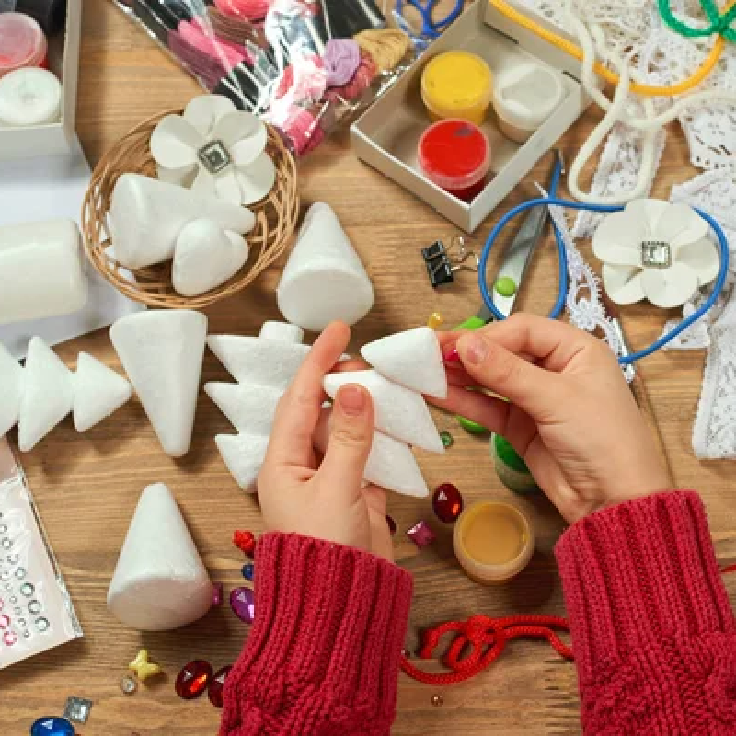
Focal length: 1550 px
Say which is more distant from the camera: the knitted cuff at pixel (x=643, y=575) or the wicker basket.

the wicker basket

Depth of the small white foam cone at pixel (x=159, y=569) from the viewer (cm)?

67.3 centimetres

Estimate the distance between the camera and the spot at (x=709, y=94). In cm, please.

76.8 centimetres

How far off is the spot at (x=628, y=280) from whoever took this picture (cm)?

74.1 centimetres

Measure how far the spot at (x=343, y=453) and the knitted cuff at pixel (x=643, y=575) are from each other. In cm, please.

13.3 centimetres

